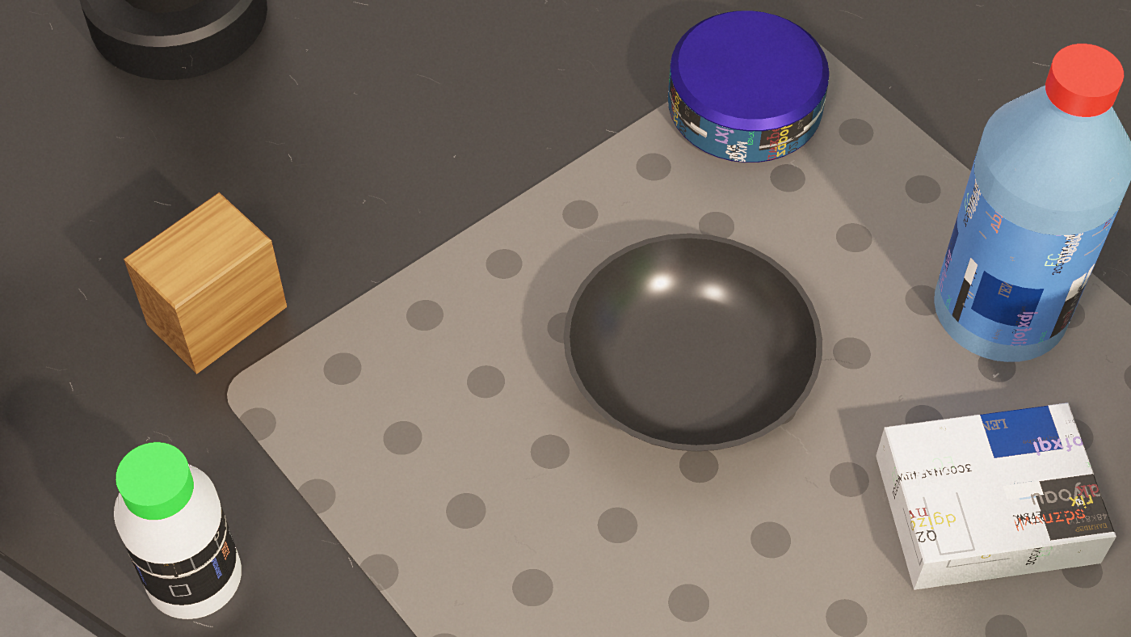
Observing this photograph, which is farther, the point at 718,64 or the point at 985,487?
the point at 718,64

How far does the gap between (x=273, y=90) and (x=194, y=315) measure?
7.35 inches

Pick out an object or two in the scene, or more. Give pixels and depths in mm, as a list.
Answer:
- bowl (692, 342): 880 mm
- block (207, 282): 836 mm

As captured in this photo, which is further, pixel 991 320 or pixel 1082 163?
pixel 991 320

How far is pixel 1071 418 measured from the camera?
82.7 centimetres

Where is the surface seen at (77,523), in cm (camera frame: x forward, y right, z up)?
(83.2, -23.0, -9.7)

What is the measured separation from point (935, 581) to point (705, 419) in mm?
133

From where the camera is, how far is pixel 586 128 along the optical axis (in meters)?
0.965

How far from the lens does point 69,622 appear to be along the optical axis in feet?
5.961

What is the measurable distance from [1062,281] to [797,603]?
194 millimetres

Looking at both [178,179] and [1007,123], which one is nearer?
[1007,123]

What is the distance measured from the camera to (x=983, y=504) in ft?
2.631

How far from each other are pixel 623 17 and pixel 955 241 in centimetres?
26.1

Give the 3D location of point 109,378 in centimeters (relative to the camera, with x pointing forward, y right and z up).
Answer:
(87.6, -22.6, -3.0)

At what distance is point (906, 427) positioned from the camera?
82.4 centimetres

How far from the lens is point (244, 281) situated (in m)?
0.856

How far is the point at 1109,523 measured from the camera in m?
0.796

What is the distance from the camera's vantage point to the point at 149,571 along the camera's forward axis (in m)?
0.768
